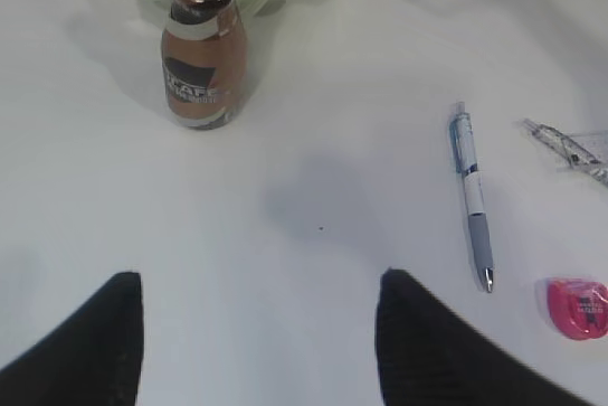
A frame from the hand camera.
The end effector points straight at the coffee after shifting 3 cm left and 3 cm up.
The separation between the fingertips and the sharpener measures 34 cm.
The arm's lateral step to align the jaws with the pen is 16 cm right.
